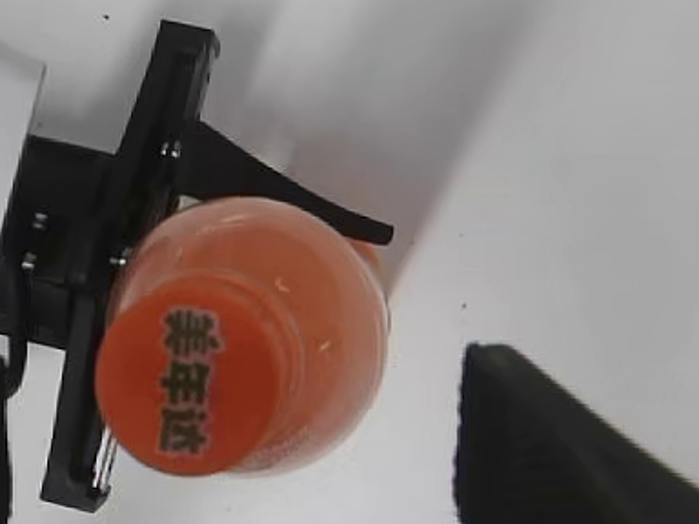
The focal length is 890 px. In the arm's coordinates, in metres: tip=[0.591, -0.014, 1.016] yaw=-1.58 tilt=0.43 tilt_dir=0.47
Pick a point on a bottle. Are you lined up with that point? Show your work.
Bottle: at (243, 355)
Going straight down, the gripper lands at: (248, 400)
Offset right in the picture ≈ -0.001 m
Offset up in the picture ≈ 0.006 m
Picture right, in the arm's axes = (cos(yaw), sin(yaw)) = (cos(-1.58), sin(-1.58)) = (-0.009, -1.000)
Picture up, in the arm's axes = (-sin(yaw), cos(yaw)) = (1.000, -0.009)
Move = offset right × picture right + offset up × picture up = -0.001 × (-0.009, -1.000) + 0.006 × (1.000, -0.009) = (0.006, 0.001) m
Target = tip + move = (0.591, -0.014) + (0.006, 0.001) = (0.597, -0.013) m
Distance to move = √(0.006² + 0.001²) = 0.006 m
Lined up (within 0.02 m)? 0.006 < 0.02, so yes
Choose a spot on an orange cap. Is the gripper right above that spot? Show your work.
Orange cap: at (190, 373)
Going straight down, the gripper lands at: (248, 400)
Offset right in the picture ≈ -0.009 m
Offset up in the picture ≈ 0.004 m
Picture right, in the arm's axes = (cos(yaw), sin(yaw)) = (cos(-1.58), sin(-1.58)) = (-0.009, -1.000)
Picture up, in the arm's axes = (-sin(yaw), cos(yaw)) = (1.000, -0.009)
Move = offset right × picture right + offset up × picture up = -0.009 × (-0.009, -1.000) + 0.004 × (1.000, -0.009) = (0.004, 0.009) m
Target = tip + move = (0.591, -0.014) + (0.004, 0.009) = (0.595, -0.005) m
Distance to move = √(0.004² + 0.009²) = 0.010 m
Lined up (within 0.02 m)? 0.010 < 0.02, so yes
